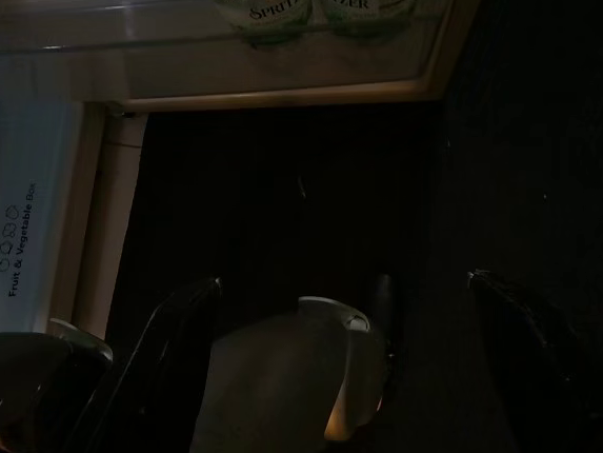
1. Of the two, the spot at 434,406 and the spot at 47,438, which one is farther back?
The spot at 434,406
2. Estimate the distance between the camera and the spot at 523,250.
56.3 centimetres
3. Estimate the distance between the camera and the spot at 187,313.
8.5 centimetres
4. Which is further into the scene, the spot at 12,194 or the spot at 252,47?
The spot at 12,194
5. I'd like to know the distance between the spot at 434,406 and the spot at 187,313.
56.7 centimetres
